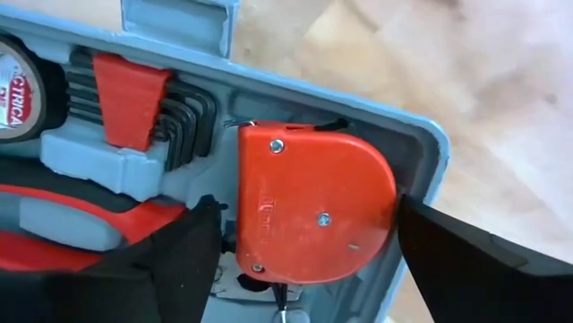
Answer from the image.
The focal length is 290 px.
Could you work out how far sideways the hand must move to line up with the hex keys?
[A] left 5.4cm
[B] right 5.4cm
A
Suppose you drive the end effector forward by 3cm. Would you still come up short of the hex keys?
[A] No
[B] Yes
A
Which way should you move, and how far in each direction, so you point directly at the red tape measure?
left 0.2cm and up 0.7cm
